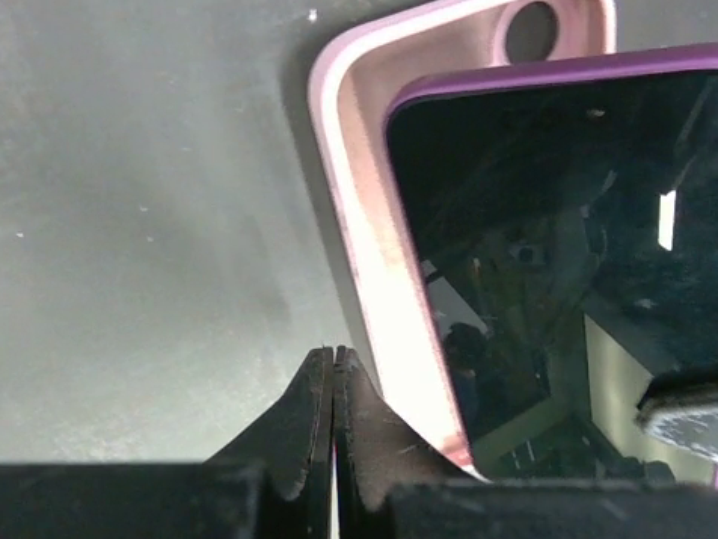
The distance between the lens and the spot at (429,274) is 143 millimetres.
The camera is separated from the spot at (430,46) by 142 millimetres.
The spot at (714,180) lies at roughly 105 millimetres from the camera.
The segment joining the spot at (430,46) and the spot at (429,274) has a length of 54 millimetres.
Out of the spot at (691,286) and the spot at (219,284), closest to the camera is the spot at (691,286).
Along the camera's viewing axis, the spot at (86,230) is 135 millimetres out.
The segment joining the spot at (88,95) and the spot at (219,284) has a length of 55 millimetres.
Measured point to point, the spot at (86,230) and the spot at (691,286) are 132 millimetres apart.
